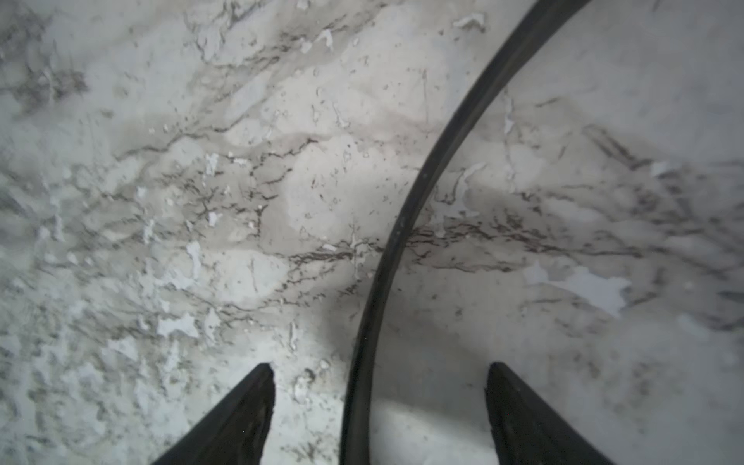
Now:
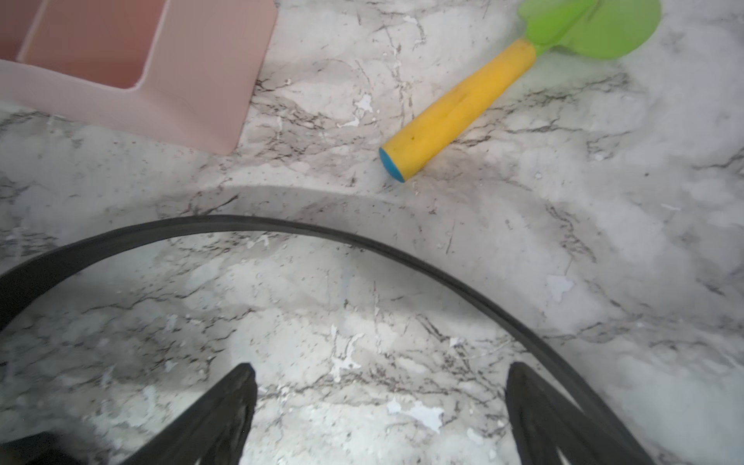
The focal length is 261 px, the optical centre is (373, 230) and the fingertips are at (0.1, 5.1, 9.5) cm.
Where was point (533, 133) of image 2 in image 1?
out of view
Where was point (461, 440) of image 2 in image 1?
[665, 332]
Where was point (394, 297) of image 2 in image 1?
[542, 101]
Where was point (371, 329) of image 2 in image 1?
[498, 155]
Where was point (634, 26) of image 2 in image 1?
out of view
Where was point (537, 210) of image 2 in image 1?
out of view
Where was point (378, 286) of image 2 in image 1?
[513, 86]
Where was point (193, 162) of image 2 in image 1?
out of view
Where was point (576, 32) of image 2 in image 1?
out of view
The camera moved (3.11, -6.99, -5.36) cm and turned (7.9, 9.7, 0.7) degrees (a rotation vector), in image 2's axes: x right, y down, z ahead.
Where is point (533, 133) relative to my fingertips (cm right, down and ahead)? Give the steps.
In image 1: out of view, so can't triangulate
Depth ~ 17.0 cm
Right of the camera ~ 10.4 cm
Down from the camera ~ -5.9 cm
From the fingertips = (right, down, depth) - fingertips = (10.4, -5.9, 17.0) - (0.1, 5.1, 9.5) = (10.3, -11.0, 7.5) cm
Between the fingers? no
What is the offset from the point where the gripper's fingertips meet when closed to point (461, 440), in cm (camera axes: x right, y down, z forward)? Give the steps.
In image 1: (665, 332)
Lens distortion: small
With the camera's turn undone = (665, 332) rotated by (-7.9, -9.7, -0.7) degrees = (595, 353)
Shift in x = 595 - 461 = 134 px
Pixels from centre = 595 - 373 = 222 px
Depth = (focal length * move right - pixels from centre * move ahead) / shift = (261 * 3.11 - 222 * (-5.36)) / 134 = (811.71 - (-1189.92)) / 134 = 2001.63 / 134 = 14.9 cm
Right of the camera ~ 5.0 cm
Down from the camera ~ 11.2 cm
From the fingertips = (right, down, depth) - fingertips = (5.0, 11.2, 14.9) - (0.1, 5.1, 9.5) = (4.9, 6.1, 5.4) cm
Between the fingers? no
